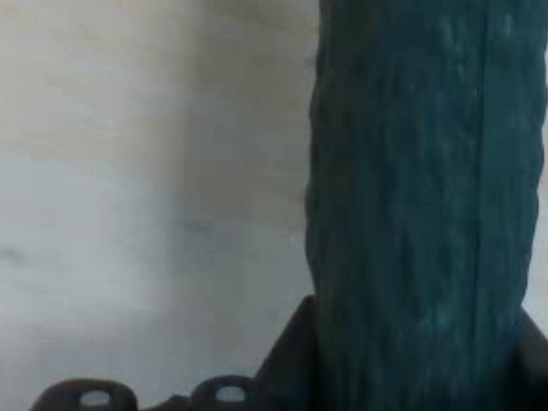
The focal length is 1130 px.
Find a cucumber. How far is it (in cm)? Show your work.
Pixel: (430, 164)
Opposite edges: (312, 127), (542, 146)
Size in pixels = √((542 - 312)² + (146 - 127)²) = 231 px
Actual size ≈ 3.4 cm
Depth = focal length · actual size / size in pixels = 1130 · 3.4 / 231 = 16.6 cm
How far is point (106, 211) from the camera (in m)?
0.217
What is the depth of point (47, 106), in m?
0.217
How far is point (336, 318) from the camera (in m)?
0.166
